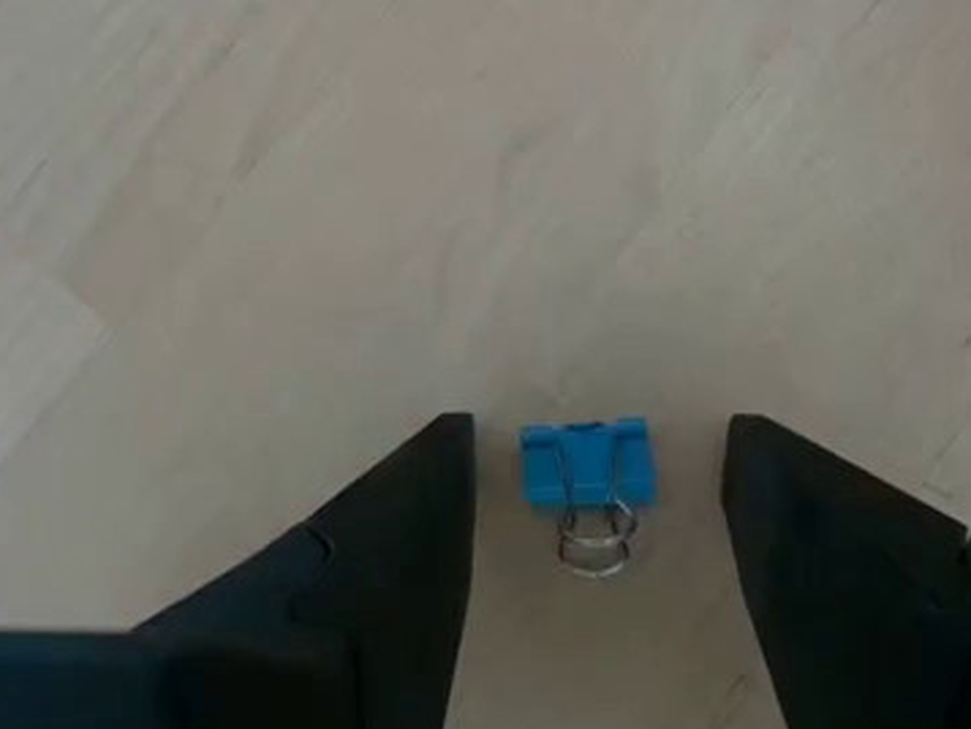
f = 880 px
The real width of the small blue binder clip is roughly 1.4 centimeters.
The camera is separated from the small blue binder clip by 10.0 centimeters.
